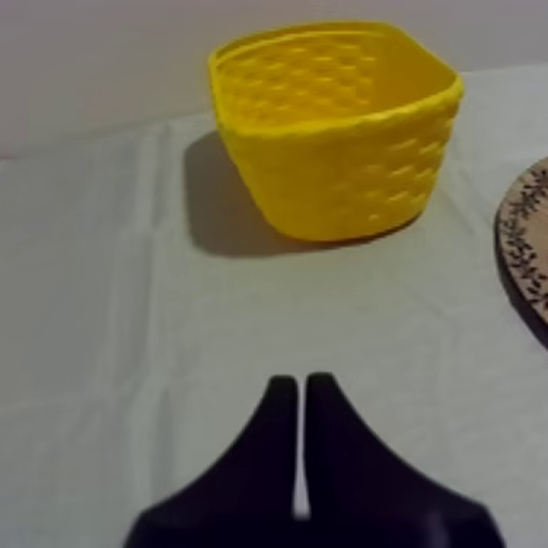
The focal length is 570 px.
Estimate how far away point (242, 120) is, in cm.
55.1
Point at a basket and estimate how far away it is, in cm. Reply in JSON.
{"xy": [334, 95], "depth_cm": 57.7}
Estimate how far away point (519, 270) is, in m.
0.384
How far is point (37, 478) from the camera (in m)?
0.316
